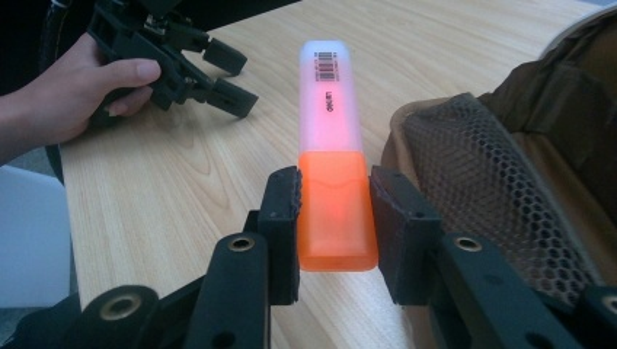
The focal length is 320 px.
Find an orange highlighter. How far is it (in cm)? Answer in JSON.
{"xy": [336, 242], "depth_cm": 8.6}
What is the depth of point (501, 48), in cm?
33.4
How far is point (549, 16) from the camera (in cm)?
37.6
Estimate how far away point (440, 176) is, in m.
0.17
